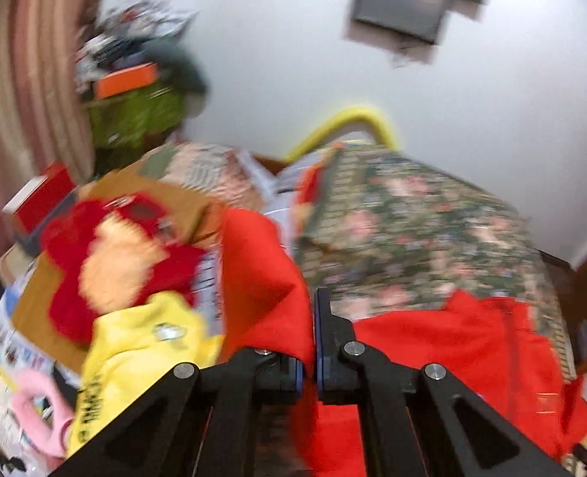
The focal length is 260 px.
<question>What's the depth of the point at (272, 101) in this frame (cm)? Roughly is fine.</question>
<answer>117 centimeters</answer>
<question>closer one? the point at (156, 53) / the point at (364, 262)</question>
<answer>the point at (364, 262)</answer>
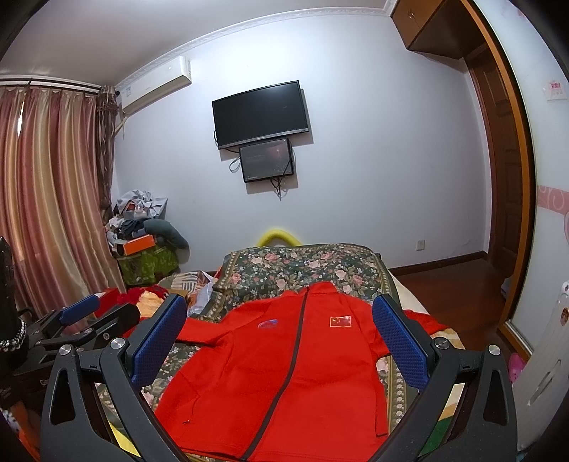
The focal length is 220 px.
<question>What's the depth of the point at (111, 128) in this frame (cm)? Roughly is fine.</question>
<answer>160 centimeters</answer>
